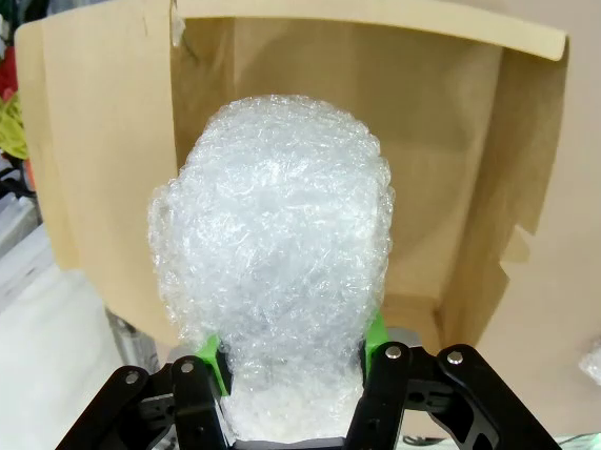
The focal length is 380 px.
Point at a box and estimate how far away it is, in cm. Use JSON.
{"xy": [445, 156], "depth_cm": 25.0}
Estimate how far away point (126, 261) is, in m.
0.250
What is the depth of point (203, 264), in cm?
11.7
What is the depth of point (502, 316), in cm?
30.3
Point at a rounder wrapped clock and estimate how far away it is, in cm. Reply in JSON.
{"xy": [272, 272], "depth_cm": 11.3}
